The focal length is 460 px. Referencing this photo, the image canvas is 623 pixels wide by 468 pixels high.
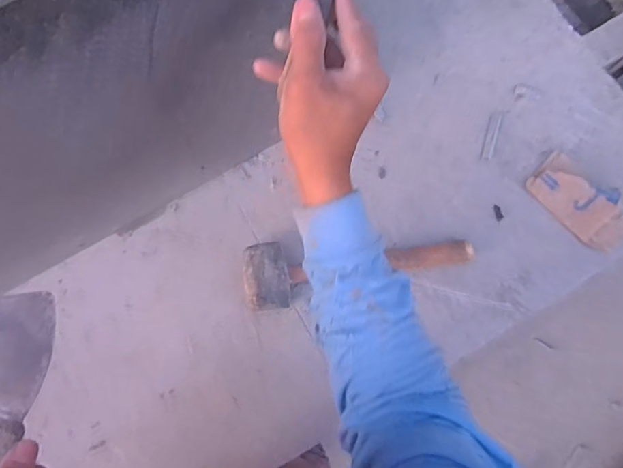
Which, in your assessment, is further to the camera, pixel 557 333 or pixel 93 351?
pixel 557 333

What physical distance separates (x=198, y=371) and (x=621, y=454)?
1374 millimetres

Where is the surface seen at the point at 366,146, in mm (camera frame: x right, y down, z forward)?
(88, -140, 739)

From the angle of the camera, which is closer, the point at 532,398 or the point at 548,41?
the point at 548,41

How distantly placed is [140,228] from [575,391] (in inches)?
54.94

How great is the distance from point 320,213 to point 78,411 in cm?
54.0

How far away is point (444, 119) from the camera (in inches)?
29.34

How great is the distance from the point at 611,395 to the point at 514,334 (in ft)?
1.117

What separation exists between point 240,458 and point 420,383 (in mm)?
412

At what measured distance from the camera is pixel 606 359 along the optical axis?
1.429 meters

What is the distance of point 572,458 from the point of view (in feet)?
4.522

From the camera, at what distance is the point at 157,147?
544mm

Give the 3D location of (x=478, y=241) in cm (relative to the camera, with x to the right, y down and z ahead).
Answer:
(25.4, 1.1, 70.4)

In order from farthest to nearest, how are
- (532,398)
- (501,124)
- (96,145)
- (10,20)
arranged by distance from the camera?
(532,398)
(501,124)
(96,145)
(10,20)

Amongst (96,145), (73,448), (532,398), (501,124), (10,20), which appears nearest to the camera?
(10,20)

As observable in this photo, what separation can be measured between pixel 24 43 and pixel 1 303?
0.182 m

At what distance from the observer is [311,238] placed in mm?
372

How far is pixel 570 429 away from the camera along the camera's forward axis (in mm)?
1404

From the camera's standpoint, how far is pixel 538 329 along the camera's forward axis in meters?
1.473

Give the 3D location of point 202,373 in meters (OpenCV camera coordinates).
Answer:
(-0.160, 0.204, 0.677)

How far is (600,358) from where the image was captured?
143.5 cm

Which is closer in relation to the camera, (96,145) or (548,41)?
(96,145)

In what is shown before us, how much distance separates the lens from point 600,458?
1370 mm
